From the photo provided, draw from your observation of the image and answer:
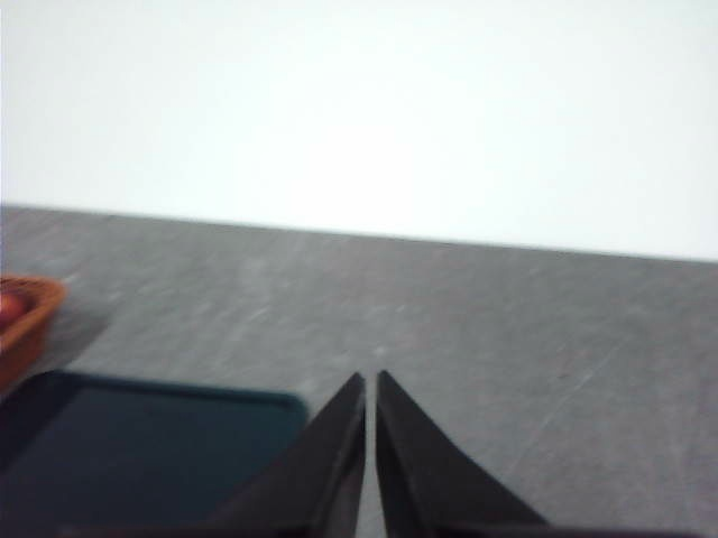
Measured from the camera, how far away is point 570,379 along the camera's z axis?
0.50 m

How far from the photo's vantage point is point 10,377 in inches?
18.29

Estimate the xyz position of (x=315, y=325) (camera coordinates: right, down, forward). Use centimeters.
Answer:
(-5.8, 6.5, 56.6)

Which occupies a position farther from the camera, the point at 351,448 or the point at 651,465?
the point at 651,465

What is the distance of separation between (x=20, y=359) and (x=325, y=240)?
0.40 metres

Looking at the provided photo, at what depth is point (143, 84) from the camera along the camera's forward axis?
709 millimetres

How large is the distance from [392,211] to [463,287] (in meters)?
0.17

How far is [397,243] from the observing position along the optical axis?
747mm

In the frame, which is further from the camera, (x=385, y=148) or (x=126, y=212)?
(x=126, y=212)

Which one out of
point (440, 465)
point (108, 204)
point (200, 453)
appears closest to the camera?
point (440, 465)

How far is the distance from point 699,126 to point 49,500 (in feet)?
2.57

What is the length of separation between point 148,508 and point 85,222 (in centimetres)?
56.0

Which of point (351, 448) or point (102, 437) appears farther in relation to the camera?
point (102, 437)

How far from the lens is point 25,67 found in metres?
0.72

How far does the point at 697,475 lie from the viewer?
401 mm

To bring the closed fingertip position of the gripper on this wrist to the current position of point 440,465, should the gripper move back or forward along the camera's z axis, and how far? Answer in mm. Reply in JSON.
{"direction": "back", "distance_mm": 43}

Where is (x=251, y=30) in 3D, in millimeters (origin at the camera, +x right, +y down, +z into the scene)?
(-150, -307, 658)

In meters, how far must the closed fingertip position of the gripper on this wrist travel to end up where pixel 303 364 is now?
0.40

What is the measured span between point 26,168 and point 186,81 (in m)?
0.32

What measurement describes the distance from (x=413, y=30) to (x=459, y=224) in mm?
268

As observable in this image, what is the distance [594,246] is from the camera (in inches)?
28.73

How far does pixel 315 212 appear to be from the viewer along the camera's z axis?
30.01 inches

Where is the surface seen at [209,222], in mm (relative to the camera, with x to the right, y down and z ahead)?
(-249, -71, 795)

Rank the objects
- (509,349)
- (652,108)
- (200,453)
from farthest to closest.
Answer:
(652,108) > (509,349) > (200,453)

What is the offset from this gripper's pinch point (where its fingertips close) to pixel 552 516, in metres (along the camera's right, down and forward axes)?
(0.133, 0.151, 0.245)

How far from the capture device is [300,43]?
0.66 meters

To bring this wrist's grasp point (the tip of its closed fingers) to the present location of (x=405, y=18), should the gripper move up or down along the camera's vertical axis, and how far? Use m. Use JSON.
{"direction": "up", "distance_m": 0.338}
